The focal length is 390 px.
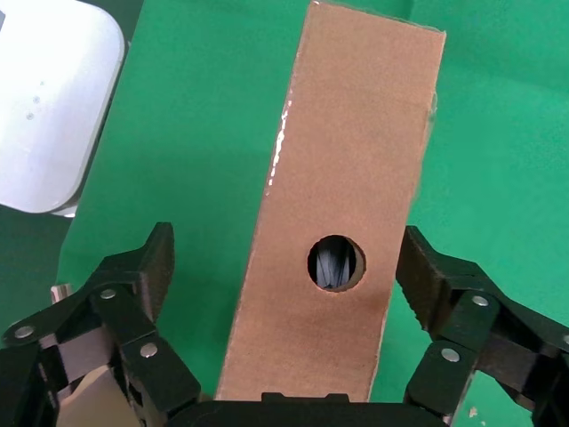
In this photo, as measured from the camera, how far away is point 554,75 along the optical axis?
37.3cm

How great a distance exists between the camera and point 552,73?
0.373 m

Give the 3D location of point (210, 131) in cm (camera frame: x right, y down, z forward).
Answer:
(-7.3, -8.0, 37.6)

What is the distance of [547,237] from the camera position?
364 millimetres

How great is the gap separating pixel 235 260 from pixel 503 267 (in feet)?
0.807

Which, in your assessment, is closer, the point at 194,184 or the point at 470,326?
the point at 470,326

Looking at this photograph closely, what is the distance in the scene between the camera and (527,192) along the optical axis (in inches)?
14.45

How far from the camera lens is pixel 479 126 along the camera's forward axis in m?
0.372

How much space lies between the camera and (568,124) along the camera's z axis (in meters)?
0.370

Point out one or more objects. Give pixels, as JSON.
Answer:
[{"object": "box", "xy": [347, 161]}]

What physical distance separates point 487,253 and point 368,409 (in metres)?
0.337

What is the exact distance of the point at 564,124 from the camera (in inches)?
14.57

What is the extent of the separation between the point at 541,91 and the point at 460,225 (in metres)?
0.147

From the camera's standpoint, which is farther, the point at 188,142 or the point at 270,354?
the point at 188,142

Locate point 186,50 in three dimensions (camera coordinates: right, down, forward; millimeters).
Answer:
(-99, -164, 385)

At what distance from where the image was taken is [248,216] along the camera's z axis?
14.52 inches

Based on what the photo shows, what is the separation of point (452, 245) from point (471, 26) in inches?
8.31
